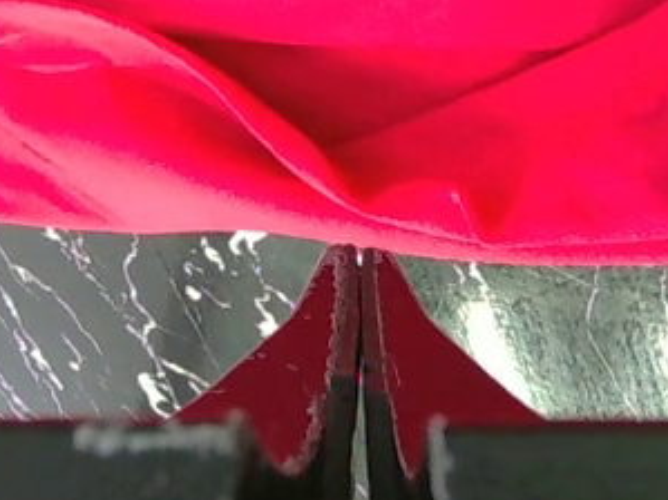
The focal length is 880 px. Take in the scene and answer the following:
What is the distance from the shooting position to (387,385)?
90 millimetres

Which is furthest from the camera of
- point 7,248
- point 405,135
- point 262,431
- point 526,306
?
point 7,248

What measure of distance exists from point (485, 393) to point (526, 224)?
0.329ft

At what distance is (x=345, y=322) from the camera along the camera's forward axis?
4.29 inches

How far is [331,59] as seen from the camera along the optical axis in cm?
22.0

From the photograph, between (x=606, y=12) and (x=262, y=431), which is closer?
(x=262, y=431)

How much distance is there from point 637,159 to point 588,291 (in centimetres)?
6.5

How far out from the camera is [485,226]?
0.189 m

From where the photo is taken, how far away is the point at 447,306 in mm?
260

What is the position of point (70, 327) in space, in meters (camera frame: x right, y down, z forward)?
(-0.122, 0.035, 0.418)

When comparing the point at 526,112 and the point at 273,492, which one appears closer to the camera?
the point at 273,492

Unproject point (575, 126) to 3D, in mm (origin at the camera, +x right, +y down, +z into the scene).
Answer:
(50, -26, 179)

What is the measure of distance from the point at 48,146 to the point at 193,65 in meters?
0.076

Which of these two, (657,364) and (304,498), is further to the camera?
(657,364)

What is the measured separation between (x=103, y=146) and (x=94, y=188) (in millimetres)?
22

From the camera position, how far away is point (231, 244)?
302 millimetres

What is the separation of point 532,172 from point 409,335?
91mm

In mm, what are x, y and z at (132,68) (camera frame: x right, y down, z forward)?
(-61, -55, 264)

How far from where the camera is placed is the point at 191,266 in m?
0.325

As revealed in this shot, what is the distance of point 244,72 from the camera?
0.239 m

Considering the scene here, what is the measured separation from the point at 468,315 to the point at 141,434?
227 mm

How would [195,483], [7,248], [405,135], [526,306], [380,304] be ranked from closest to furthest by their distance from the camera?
[195,483] < [380,304] < [405,135] < [526,306] < [7,248]

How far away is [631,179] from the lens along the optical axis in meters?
0.167
